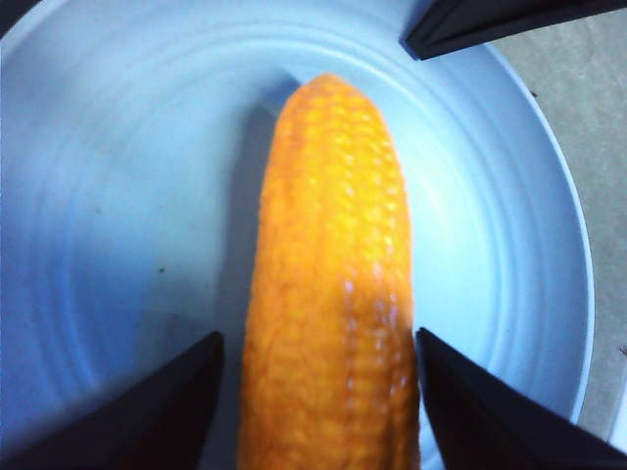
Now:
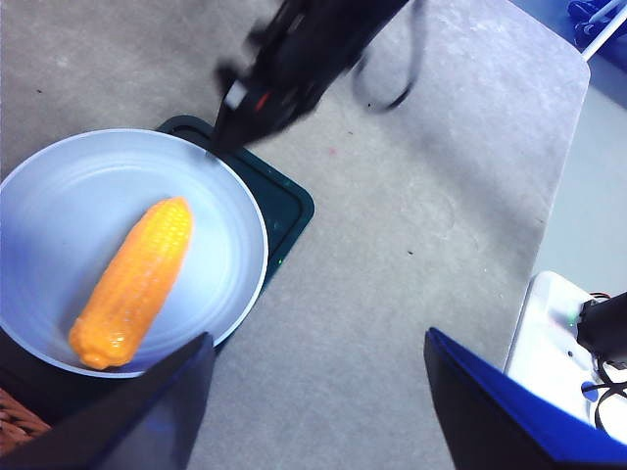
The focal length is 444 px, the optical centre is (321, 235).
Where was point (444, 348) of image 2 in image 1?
on the gripper
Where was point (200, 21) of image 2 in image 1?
out of view
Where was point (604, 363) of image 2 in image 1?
out of view
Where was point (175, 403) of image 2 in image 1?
on the gripper
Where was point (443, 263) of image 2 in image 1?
[578, 116]
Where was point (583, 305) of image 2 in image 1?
out of view
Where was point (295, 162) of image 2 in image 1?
out of view
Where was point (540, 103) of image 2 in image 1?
out of view
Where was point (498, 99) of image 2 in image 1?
out of view
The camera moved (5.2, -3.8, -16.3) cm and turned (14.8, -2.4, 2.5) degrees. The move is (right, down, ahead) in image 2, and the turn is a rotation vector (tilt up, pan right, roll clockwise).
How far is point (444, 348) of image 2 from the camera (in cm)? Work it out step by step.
Match in image 1: it moves with the camera, so can't triangulate
Depth ≈ 10.6 cm
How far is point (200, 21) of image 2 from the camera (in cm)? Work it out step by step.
Match in image 1: out of view, so can't triangulate
Depth ≈ 51.0 cm
